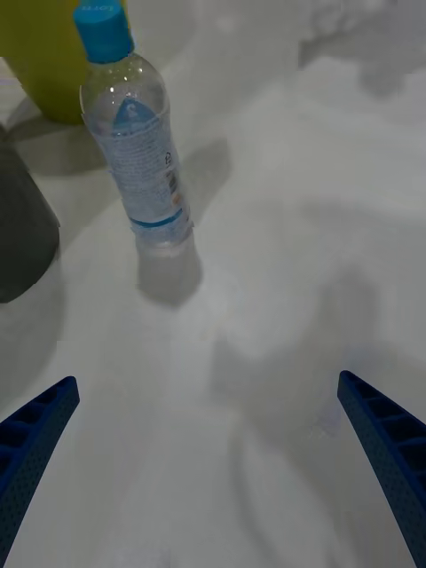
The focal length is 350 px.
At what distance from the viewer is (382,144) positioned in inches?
16.54

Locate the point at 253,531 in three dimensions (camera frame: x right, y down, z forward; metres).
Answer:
(0.030, 0.179, 0.252)

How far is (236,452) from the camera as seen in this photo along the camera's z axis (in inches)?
10.94

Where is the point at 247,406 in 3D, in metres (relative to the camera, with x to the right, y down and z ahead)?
(0.030, 0.101, 0.294)

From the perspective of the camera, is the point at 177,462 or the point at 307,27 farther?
the point at 307,27

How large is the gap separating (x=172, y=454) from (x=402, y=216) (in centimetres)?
32.8

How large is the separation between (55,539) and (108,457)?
0.214 feet

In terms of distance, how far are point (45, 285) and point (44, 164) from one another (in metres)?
0.187

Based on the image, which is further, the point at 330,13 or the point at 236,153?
the point at 330,13

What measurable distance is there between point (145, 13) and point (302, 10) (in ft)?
0.901

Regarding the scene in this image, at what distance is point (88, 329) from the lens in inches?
13.39

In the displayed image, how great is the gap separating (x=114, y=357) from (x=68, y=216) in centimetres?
19.0

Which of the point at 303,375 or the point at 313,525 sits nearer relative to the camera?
the point at 313,525

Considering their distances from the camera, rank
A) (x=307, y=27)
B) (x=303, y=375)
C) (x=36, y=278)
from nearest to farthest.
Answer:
(x=303, y=375)
(x=36, y=278)
(x=307, y=27)

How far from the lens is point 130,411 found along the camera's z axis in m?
0.300

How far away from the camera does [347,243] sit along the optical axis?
359mm

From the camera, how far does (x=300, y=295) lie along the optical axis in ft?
1.106

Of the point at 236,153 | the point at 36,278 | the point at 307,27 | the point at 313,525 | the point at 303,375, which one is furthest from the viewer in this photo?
the point at 307,27

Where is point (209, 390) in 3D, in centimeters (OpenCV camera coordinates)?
(-0.2, 9.1, 30.2)

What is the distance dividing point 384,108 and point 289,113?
0.399 feet

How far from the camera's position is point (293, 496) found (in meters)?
0.260

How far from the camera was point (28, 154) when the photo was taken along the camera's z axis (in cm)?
46.9

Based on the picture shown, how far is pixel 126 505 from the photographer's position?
0.878 ft
